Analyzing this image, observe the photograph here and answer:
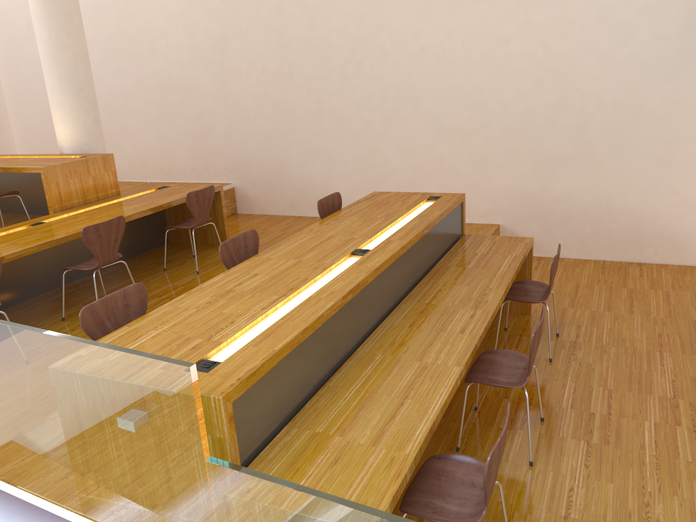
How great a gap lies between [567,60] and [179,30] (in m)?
4.27

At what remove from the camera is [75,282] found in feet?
16.8

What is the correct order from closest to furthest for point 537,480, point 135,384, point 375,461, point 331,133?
1. point 135,384
2. point 375,461
3. point 537,480
4. point 331,133

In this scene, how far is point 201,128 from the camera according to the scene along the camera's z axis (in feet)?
23.6

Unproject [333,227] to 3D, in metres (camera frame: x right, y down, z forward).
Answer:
(-0.09, -0.22, 3.90)

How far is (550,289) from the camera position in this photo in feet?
12.7

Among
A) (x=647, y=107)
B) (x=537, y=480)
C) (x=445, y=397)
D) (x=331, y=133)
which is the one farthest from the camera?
(x=331, y=133)

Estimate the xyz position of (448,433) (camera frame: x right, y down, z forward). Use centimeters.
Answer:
(54, 92, 321)

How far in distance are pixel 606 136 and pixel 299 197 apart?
327 centimetres

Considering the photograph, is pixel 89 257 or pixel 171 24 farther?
pixel 171 24

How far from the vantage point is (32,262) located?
15.7 feet

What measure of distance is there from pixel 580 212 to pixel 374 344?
11.7ft

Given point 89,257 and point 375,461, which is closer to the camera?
point 375,461

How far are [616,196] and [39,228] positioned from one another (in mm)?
4877

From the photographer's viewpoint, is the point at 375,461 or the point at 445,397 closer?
the point at 375,461

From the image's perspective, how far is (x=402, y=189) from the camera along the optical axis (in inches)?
250

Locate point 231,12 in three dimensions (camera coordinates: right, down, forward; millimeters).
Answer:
(-1268, -2703, 6559)

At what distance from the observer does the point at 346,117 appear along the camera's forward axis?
6.38 meters

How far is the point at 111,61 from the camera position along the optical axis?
743cm

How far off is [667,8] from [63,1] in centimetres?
521

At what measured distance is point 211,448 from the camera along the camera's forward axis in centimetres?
199

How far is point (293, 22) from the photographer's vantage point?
20.7ft

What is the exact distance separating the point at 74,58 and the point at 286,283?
4009 mm
